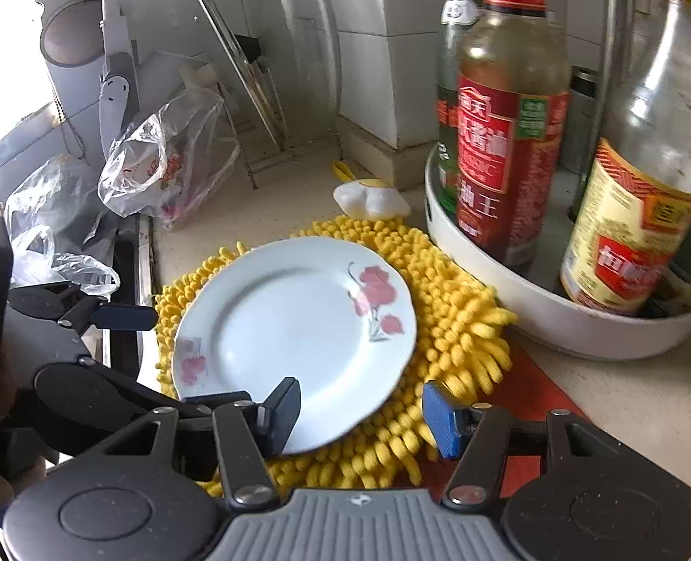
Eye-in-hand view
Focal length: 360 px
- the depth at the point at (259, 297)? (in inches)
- 11.1 inches
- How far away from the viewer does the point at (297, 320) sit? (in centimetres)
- 26.3 centimetres
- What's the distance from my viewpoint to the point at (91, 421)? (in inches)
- 4.3 inches
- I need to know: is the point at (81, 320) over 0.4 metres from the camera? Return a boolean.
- false
